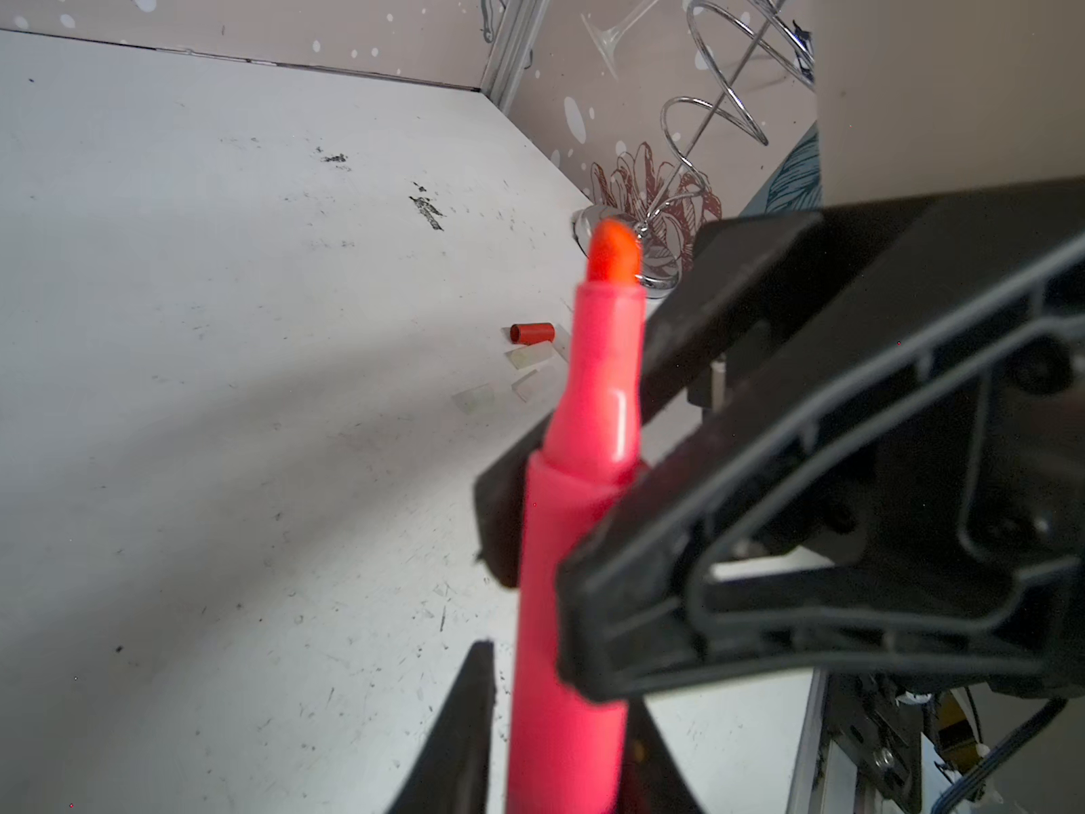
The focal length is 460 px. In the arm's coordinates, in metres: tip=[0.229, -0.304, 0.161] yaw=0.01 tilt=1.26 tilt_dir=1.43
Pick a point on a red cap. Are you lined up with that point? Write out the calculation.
Red cap: at (533, 332)
Spot straight below the gripper: (377, 768)
Error right in the picture ~ 0.062 m
Error up in the picture ~ 0.278 m
Picture right, in the arm's axes = (cos(yaw), sin(yaw)) = (cos(0.01), sin(0.01)) = (1.000, 0.010)
Picture up, in the arm's axes = (-sin(yaw), cos(yaw)) = (-0.010, 1.000)
Move = error right * picture right + error up * picture up = 0.062 * (1.000, 0.010) + 0.278 * (-0.010, 1.000) = (0.059, 0.279) m
New position = tip + move = (0.229, -0.304) + (0.059, 0.279) = (0.288, -0.025) m
Distance to move = sqrt(0.059**2 + 0.279**2) = 0.285 m
Lined up (within 0.02 m)? 0.285 >= 0.02, so no
